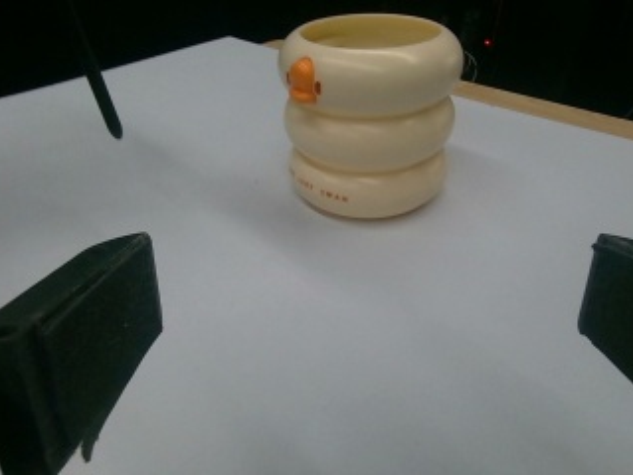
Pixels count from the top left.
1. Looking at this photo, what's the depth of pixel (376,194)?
Estimated at 0.242 meters.
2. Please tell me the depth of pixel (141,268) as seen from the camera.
Looks like 0.084 meters.
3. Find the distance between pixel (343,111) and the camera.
Pixel (343,111) sits about 0.216 meters away.
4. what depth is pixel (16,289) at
About 0.230 meters from the camera.
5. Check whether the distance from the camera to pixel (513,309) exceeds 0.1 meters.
Yes.
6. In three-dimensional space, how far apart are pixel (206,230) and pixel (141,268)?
0.182 meters
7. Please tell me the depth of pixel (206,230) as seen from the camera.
0.263 meters.
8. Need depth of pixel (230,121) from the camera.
The depth is 0.389 meters.
